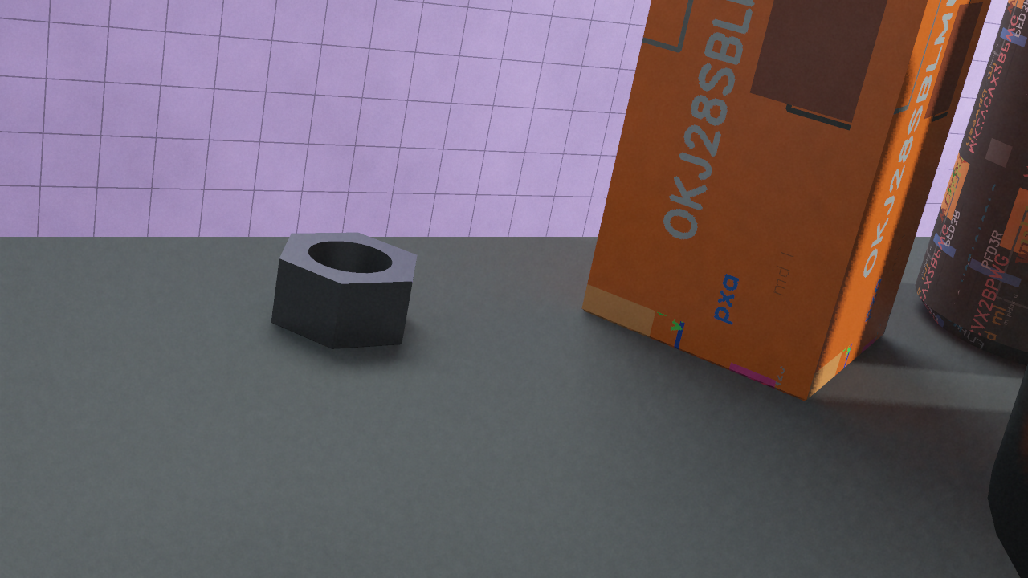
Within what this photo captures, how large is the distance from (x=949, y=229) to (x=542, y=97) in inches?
16.32

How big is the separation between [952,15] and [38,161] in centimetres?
48.4

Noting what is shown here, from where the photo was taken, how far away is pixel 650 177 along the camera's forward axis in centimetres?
32.9

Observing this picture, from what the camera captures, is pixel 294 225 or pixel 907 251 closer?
pixel 907 251

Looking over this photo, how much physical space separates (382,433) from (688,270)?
105mm

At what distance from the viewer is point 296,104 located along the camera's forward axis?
27.41 inches

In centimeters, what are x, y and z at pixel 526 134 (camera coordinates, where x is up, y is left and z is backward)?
(9.6, -0.8, -77.6)

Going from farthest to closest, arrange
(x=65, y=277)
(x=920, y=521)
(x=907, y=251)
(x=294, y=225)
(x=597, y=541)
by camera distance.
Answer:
(x=294, y=225)
(x=907, y=251)
(x=65, y=277)
(x=920, y=521)
(x=597, y=541)

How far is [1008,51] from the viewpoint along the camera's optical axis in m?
0.367

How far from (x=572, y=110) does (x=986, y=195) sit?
1.428 feet

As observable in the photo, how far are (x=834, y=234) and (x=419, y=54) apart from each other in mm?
451

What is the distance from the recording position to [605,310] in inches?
13.59

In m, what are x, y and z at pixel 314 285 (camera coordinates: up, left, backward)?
(0.001, 0.047, -0.294)

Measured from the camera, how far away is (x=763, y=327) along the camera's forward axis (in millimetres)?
321

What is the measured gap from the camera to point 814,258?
1.018 feet

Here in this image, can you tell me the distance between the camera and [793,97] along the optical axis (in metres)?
0.304

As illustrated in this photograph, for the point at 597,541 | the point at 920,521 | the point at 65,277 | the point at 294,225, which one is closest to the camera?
the point at 597,541

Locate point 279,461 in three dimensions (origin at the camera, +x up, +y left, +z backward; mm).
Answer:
(-34, 46, -245)

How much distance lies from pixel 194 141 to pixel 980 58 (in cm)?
59.5

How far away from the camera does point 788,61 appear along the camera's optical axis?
0.994 feet

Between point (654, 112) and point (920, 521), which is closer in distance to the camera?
point (920, 521)

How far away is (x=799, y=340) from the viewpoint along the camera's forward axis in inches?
12.48
